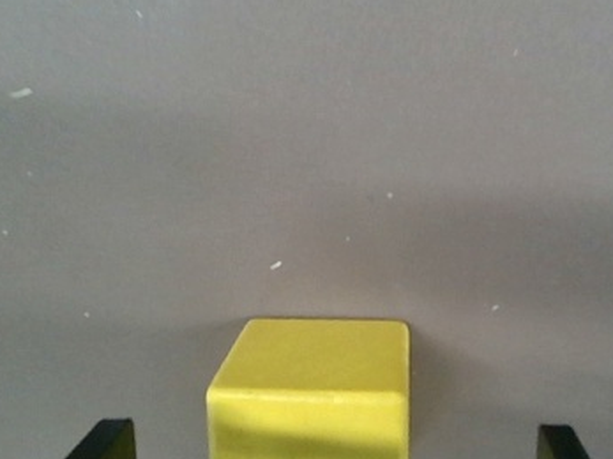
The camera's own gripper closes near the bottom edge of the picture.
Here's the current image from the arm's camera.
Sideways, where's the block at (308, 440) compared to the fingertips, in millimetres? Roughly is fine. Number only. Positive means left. +9
